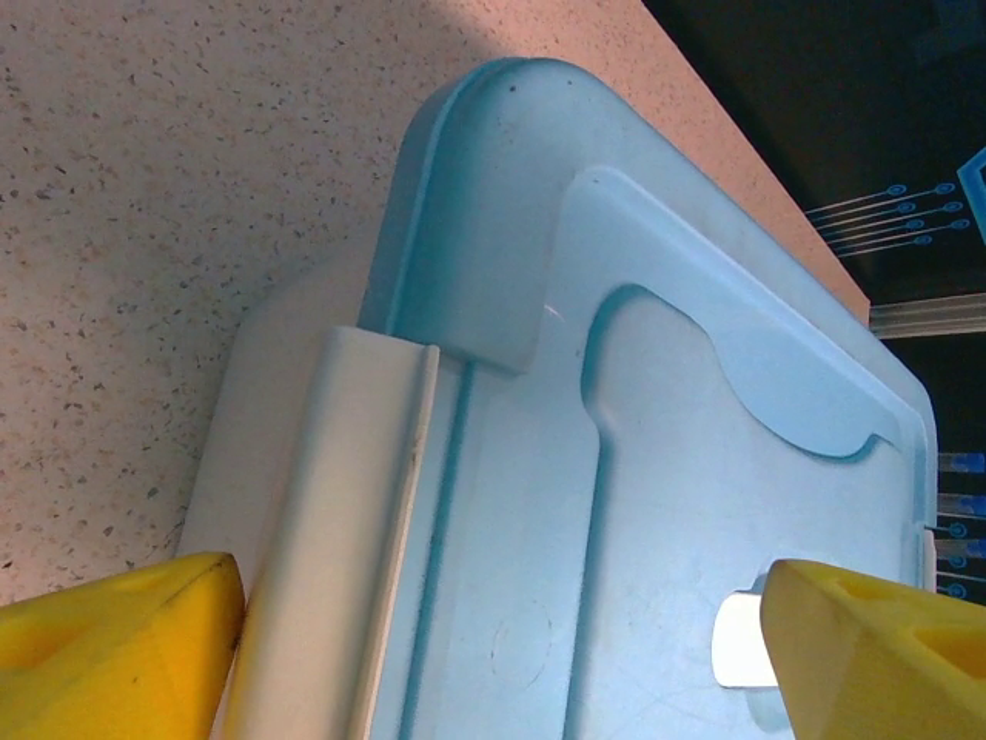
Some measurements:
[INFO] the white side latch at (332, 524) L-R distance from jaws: Left 2.3 centimeters.
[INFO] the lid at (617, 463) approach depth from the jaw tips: 3.8 centimeters.
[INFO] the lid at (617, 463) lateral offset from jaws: Right 2.5 centimeters.
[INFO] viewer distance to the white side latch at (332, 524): 8.1 centimeters.
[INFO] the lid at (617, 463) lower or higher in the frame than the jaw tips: Higher.
